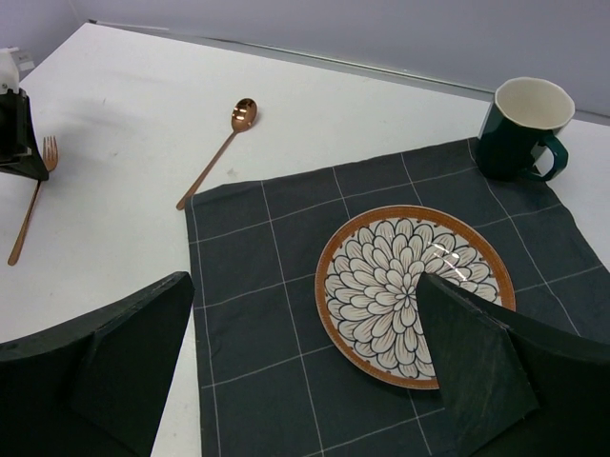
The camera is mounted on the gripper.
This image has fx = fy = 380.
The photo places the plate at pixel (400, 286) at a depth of 0.422 m.
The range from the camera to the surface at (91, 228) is 0.503 m.
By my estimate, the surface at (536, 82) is 0.429 m from the camera.
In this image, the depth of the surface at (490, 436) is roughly 0.088 m.
